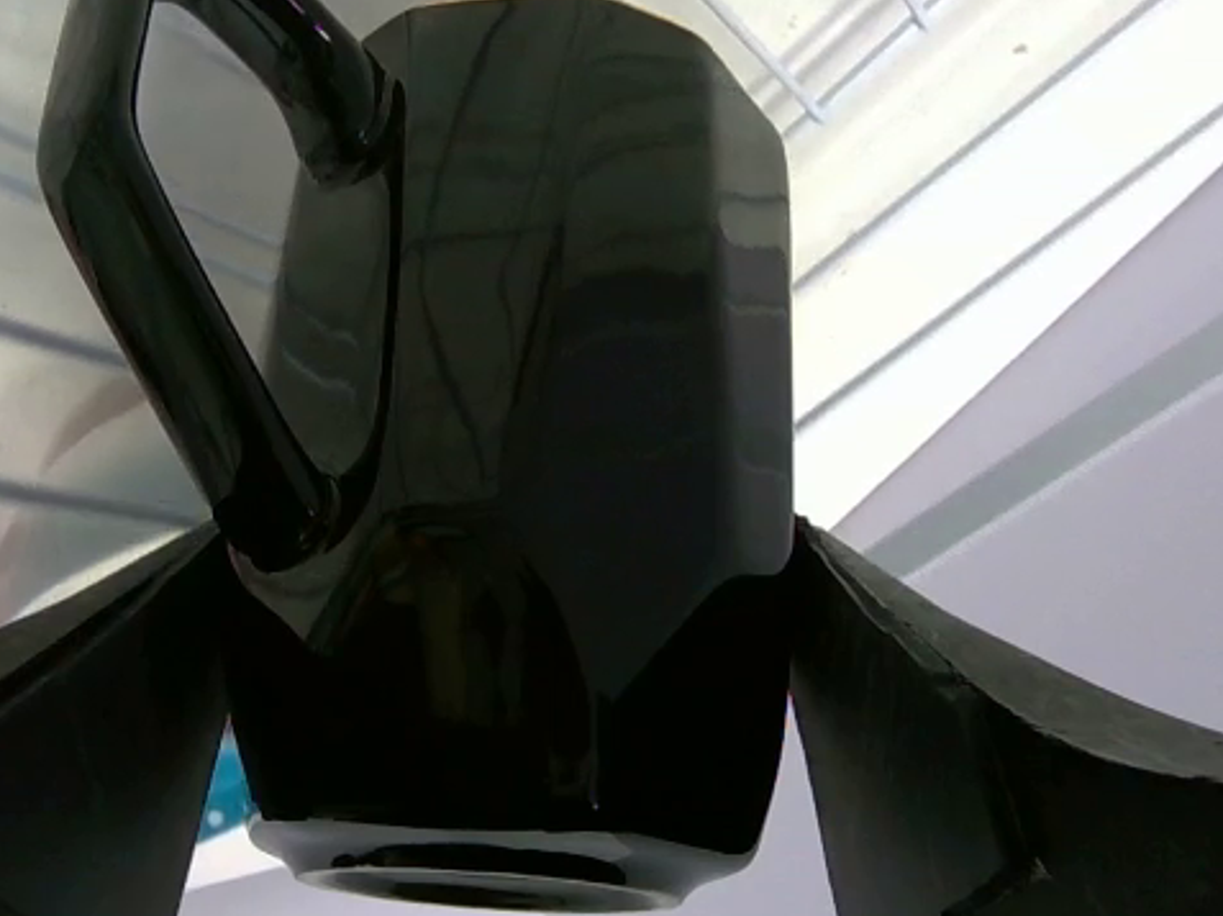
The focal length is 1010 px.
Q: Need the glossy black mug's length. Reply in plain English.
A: Approximately 4.3 in.
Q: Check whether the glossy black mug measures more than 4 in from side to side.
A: No.
